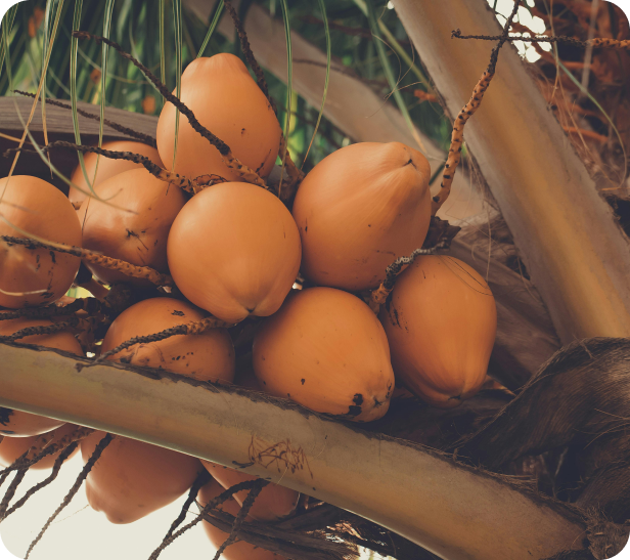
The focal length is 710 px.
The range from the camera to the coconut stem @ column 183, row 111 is 843 mm.
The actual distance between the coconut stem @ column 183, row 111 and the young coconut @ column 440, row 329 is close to 424 mm.
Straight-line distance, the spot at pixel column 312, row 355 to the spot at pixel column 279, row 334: 57 mm.
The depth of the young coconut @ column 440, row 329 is 927 mm.
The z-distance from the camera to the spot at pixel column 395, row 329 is 960 mm.
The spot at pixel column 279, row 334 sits 903 mm from the camera.
